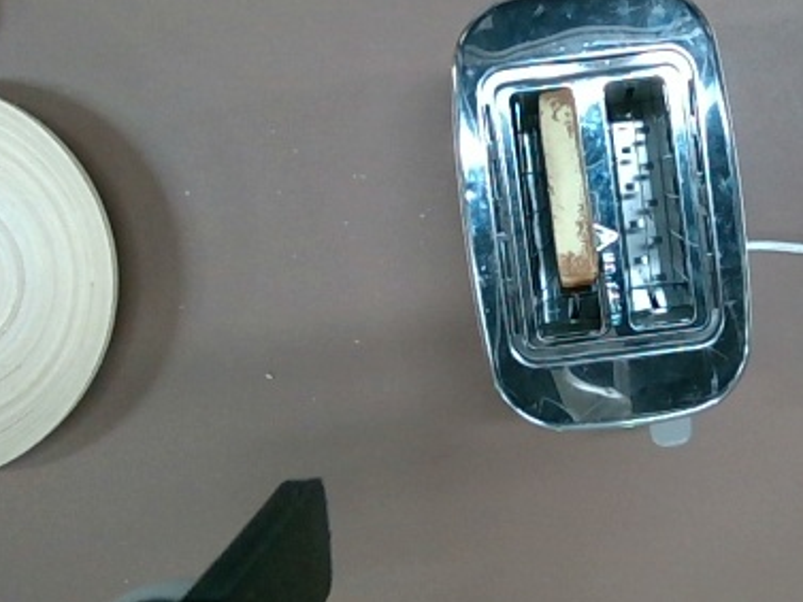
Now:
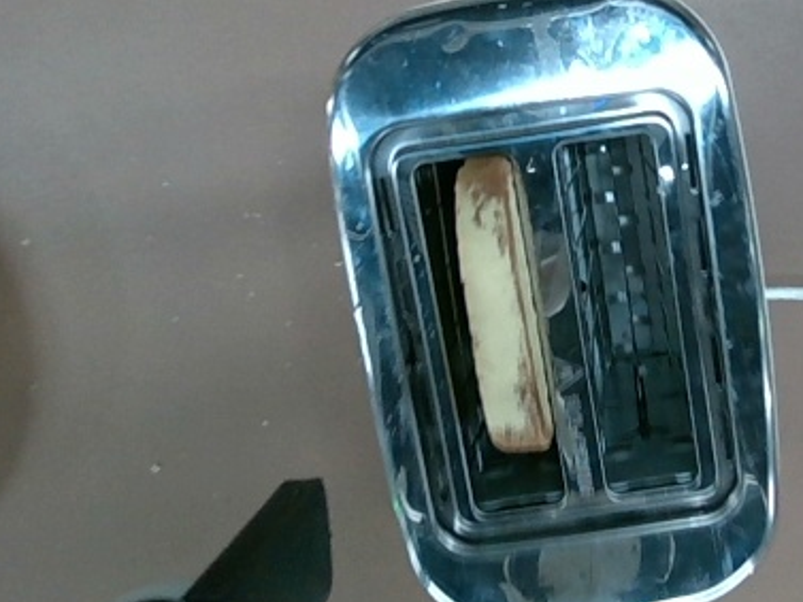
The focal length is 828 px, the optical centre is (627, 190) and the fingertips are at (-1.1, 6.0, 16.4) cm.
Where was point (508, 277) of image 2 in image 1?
[574, 151]
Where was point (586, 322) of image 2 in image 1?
[619, 209]
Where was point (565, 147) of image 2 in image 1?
[608, 85]
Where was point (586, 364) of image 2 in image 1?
[619, 233]
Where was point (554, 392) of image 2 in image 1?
[598, 246]
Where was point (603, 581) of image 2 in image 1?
[627, 392]
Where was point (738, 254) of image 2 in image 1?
[722, 157]
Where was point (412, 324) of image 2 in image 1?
[502, 204]
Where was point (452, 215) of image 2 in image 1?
[536, 123]
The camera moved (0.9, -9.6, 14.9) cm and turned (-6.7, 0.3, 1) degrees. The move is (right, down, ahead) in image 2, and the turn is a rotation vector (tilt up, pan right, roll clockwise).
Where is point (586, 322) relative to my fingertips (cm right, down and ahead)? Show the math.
In image 1: (619, 209)
Lens distortion: small
Without the rotation = (619, 209) rotated by (6.7, -0.3, -1) degrees = (614, 112)
Disparity in y = 112 - 322 = -210 px
Pixels from centre = 112 - 190 = -78 px
Depth = (focal length * move down - pixels from centre * move ahead) / disparity = (828 * (-9.6) - (-78) * 14.9) / (-210) = (-7948.8 - (-1162.2)) / (-210) = -6786.6 / (-210) = 32.3 cm
Right of the camera = (x - centre x) * depth / focal length = (586 - 627) * 32.3 / 828 = -1.6 cm
Down from the camera = (y - centre y) * depth / focal length = (322 - 190) * 32.3 / 828 = 5.1 cm
Offset = (right, down, depth) - fingertips = (-1.6, 5.1, 32.3) - (-1.1, 6.0, 16.4) = (-0.5, -0.9, 15.9) cm
Between the fingers? no
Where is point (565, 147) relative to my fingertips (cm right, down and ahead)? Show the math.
In image 1: (608, 85)
Lens distortion: small
Without the rotation = (608, 85) rotated by (6.7, -0.3, -1) degrees = (600, -15)
Disparity in y = -15 - 147 = -162 px
Pixels from centre = -15 - 190 = -205 px
Depth = (focal length * move down - pixels from centre * move ahead) / disparity = (828 * (-9.6) - (-205) * 14.9) / (-162) = (-7948.8 - (-3054.5)) / (-162) = -4894.3 / (-162) = 30.2 cm
Right of the camera = (x - centre x) * depth / focal length = (565 - 627) * 30.2 / 828 = -2.3 cm
Down from the camera = (y - centre y) * depth / focal length = (147 - 190) * 30.2 / 828 = -1.6 cm
Offset = (right, down, depth) - fingertips = (-2.3, -1.6, 30.2) - (-1.1, 6.0, 16.4) = (-1.2, -7.6, 13.8) cm
Between the fingers? no
